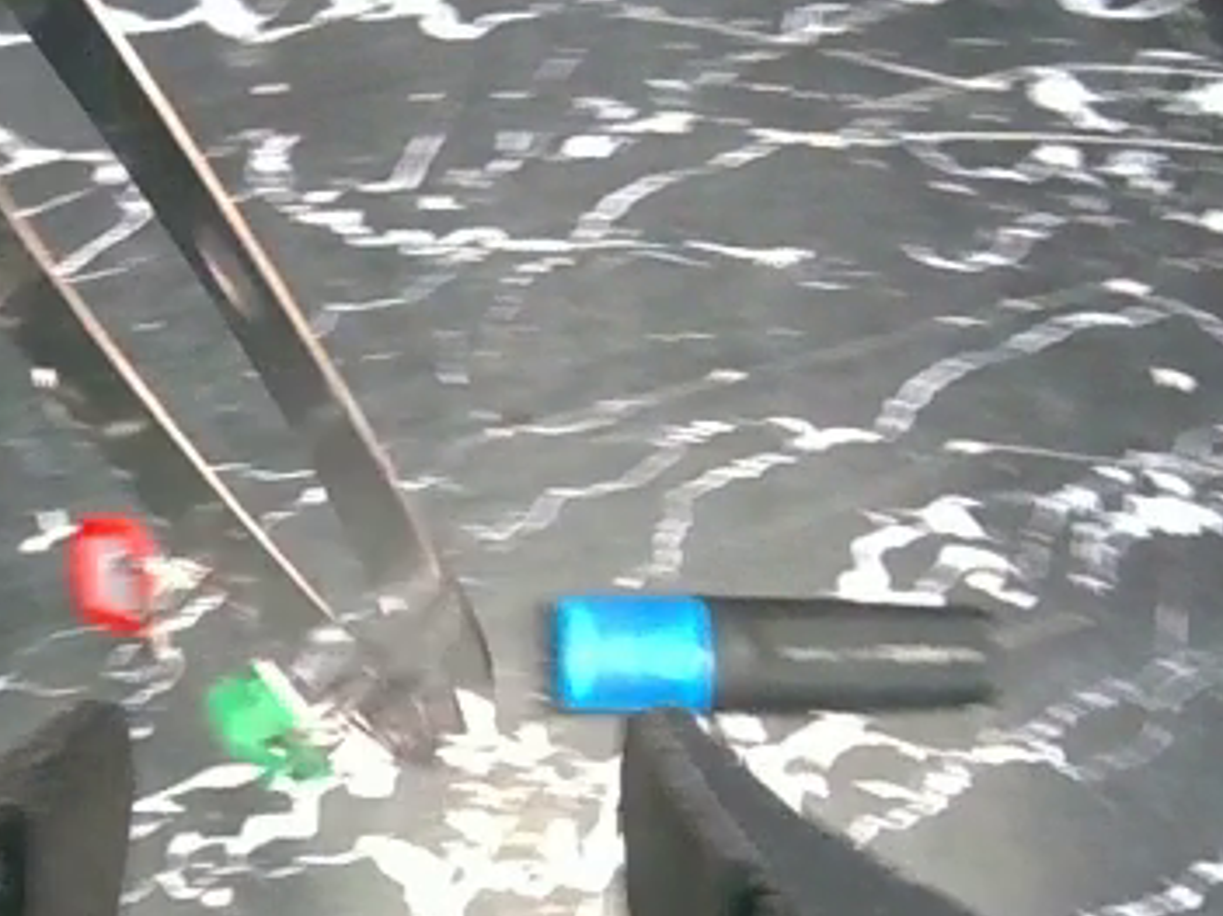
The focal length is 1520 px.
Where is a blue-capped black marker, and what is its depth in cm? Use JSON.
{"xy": [764, 653], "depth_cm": 34.5}
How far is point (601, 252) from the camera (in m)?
0.379
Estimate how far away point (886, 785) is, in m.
0.356
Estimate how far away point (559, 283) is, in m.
0.376
